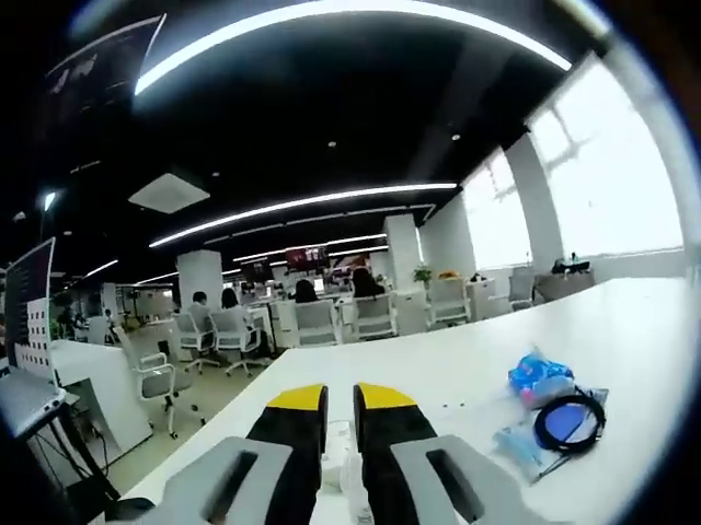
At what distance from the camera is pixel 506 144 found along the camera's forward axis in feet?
8.349

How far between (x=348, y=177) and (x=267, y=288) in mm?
2473

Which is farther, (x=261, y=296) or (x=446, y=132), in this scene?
(x=261, y=296)

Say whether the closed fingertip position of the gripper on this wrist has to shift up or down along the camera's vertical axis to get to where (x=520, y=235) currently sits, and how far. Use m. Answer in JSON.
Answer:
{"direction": "up", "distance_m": 0.688}

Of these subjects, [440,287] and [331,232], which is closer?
[440,287]

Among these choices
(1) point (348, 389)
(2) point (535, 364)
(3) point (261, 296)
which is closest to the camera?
(2) point (535, 364)

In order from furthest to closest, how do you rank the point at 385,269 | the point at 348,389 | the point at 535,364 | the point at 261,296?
the point at 385,269 > the point at 261,296 > the point at 348,389 > the point at 535,364

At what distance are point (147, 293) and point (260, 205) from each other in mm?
3197

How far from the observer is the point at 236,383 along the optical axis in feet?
7.901

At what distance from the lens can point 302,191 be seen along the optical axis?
4148 mm

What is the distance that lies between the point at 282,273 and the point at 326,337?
220.7cm

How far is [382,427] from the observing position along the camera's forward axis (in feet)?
0.221

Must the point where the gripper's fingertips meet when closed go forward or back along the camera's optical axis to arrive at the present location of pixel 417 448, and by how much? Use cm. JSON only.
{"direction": "back", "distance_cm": 7.3}

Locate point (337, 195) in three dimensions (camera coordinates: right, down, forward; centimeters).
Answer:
(-14.5, -153.6, 416.7)

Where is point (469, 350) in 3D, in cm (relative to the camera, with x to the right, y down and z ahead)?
(38.0, 22.6, 61.4)

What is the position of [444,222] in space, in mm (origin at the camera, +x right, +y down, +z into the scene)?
(2514, -1389, 5426)

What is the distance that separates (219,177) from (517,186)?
464.7cm

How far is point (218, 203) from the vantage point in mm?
3808

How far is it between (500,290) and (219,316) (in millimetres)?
4355

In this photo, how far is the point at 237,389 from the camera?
220.2 centimetres

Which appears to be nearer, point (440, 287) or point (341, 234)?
point (440, 287)

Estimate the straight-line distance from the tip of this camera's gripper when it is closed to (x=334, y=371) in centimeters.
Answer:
58.0

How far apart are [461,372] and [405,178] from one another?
14.252 feet

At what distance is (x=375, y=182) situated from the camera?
13.750 ft

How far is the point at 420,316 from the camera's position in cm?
296.9

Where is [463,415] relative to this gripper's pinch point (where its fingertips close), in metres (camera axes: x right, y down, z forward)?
(0.210, 0.192, 0.190)

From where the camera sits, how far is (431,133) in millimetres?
2766
